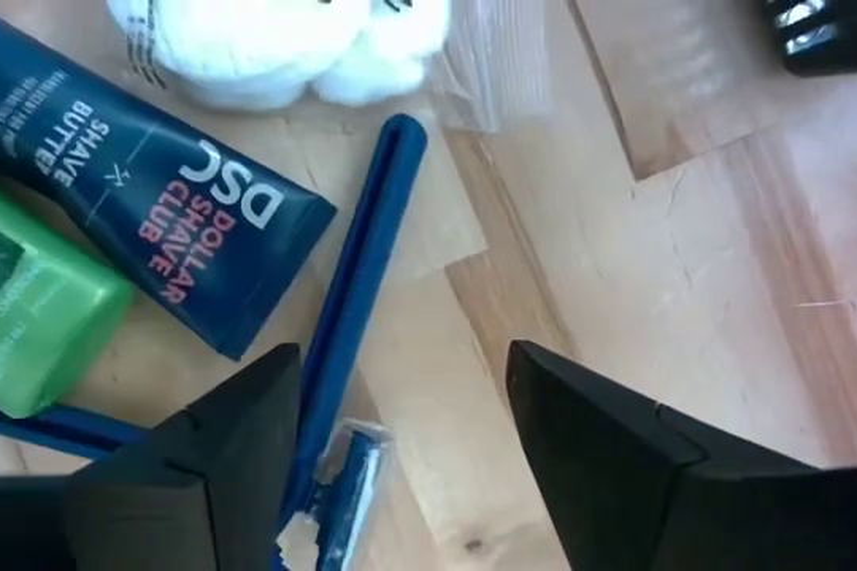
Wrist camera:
you're the gripper. is the dark shave-butter tube at x=99, y=189 less than 7 inches from your fingertips?
=> yes
Work out where to send the fingers, relative to themselves, to reach the blue razor at x=361, y=302. Answer in inches.
=> left 0.5 inches, up 0.3 inches, forward 0.9 inches
